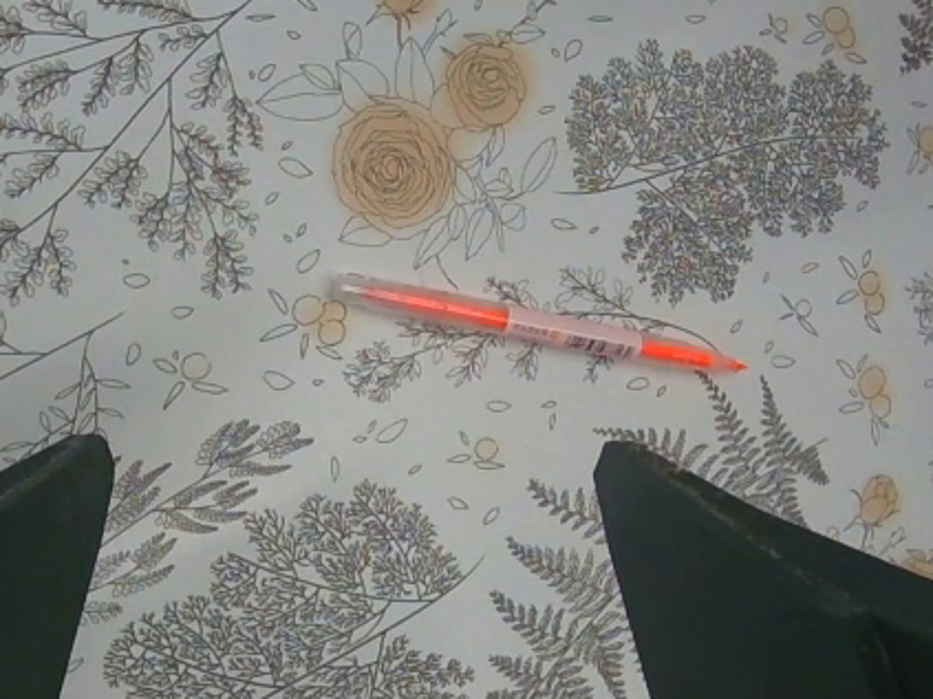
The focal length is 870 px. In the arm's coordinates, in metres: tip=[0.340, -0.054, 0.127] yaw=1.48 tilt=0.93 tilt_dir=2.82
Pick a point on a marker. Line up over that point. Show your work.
Marker: pixel (550, 329)
Going straight down, the gripper lands at: (248, 421)
Gap right in the image ≈ 0.093 m
Gap up in the image ≈ 0.028 m
Image right, in the arm's axes = (cos(yaw), sin(yaw)) = (cos(1.48), sin(1.48)) = (0.091, 0.996)
Image up, in the arm's axes = (-sin(yaw), cos(yaw)) = (-0.996, 0.091)
Move = gap right * image right + gap up * image up = 0.093 * (0.091, 0.996) + 0.028 * (-0.996, 0.091) = (-0.019, 0.095) m
Goal = tip + move = (0.340, -0.054) + (-0.019, 0.095) = (0.321, 0.041) m
Length of the move = sqrt((-0.019)^2 + 0.095^2) = 0.097 m
Lined up to begin with (within 0.02 m)? 0.097 >= 0.02, so no
